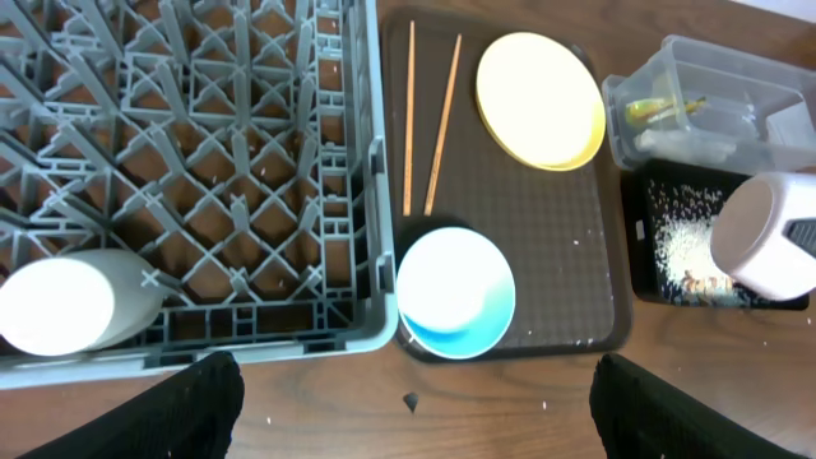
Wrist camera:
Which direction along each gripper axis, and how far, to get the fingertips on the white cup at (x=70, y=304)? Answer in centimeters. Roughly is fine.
The fingertips will meet the white cup at (x=70, y=304) after a gripper-frame move of 20 cm left, 7 cm down and 13 cm forward.
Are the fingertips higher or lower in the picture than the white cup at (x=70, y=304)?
In the picture, the fingertips appear lower than the white cup at (x=70, y=304).
